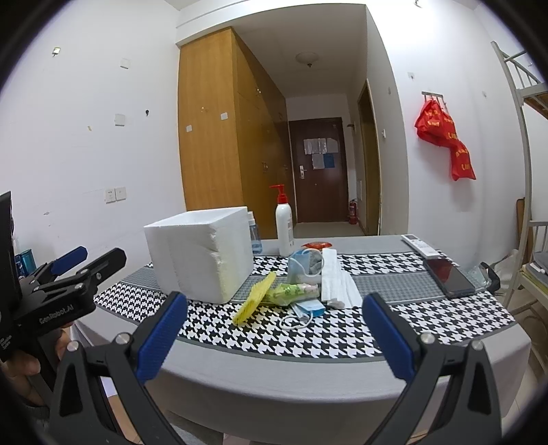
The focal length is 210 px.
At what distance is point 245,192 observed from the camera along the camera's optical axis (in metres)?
1.74

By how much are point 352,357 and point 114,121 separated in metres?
1.66

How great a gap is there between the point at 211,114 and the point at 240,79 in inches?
18.45

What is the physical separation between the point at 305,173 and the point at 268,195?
1.87m

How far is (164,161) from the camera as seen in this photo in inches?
59.68

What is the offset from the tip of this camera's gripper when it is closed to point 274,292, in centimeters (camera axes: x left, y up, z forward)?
(0.1, -6.6, 22.6)

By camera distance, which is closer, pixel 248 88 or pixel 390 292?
pixel 390 292

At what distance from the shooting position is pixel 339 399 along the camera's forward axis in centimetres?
16.6

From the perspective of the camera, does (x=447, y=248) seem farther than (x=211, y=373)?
Yes

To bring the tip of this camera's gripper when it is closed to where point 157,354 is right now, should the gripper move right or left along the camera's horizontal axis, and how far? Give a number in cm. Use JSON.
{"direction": "left", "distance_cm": 5.1}

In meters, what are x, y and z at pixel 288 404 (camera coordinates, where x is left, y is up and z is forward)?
(-0.016, -0.193, 0.178)

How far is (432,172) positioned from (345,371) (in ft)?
5.01

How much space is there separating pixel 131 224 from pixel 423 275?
1.57 metres

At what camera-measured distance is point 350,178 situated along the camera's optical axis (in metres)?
3.74

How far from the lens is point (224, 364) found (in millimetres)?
235

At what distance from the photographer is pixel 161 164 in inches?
58.51

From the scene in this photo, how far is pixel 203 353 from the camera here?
25.5cm

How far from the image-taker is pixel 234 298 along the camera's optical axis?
404 mm

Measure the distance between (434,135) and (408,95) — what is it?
0.35m

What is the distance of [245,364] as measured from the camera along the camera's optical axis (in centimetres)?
23.5

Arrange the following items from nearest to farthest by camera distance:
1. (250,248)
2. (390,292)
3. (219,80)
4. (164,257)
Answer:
(390,292), (164,257), (250,248), (219,80)

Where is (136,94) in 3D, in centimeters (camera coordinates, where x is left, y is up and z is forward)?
(105.3, 105.5, 107.8)

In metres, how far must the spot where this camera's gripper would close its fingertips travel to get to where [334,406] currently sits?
0.17

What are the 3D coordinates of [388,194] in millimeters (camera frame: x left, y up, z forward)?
(-1081, 361, 1757)

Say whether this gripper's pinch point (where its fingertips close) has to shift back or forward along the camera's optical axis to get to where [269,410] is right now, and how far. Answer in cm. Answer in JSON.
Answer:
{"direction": "forward", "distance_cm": 5.6}

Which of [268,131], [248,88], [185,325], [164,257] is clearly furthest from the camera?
[268,131]
